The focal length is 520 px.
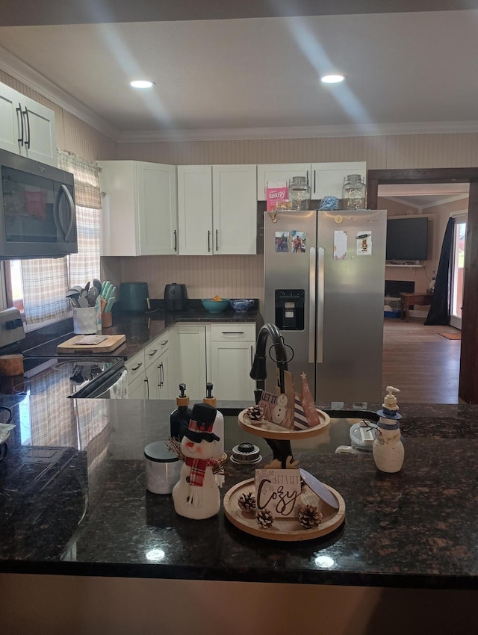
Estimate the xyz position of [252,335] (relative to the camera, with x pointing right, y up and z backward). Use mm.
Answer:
(111, -142, -4191)

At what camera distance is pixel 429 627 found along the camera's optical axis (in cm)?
106

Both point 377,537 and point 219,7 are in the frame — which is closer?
point 377,537

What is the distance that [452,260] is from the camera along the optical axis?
31.1 ft

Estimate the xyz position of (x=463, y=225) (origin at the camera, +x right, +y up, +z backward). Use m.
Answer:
(3.96, 1.63, -9.16)

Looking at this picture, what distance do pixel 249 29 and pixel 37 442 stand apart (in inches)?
78.7

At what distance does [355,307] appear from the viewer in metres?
3.73

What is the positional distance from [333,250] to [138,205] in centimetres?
159

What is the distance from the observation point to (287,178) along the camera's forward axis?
4238 mm

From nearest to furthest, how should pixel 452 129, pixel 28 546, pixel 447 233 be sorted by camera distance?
pixel 28 546 < pixel 452 129 < pixel 447 233

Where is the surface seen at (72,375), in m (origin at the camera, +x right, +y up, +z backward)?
(-0.77, -0.27, -2.39)

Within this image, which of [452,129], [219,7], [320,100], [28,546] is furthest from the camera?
[452,129]

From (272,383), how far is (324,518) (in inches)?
111

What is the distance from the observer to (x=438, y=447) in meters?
1.41

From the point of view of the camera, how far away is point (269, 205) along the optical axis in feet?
13.7

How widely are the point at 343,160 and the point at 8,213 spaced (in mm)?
3202

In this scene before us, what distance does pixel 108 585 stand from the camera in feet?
3.57

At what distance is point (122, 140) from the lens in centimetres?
457

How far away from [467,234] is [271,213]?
2167 mm

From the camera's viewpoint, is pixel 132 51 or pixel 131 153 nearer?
pixel 132 51

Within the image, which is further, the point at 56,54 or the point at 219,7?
the point at 56,54

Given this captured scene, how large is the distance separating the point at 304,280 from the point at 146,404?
2089 millimetres

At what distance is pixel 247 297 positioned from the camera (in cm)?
475
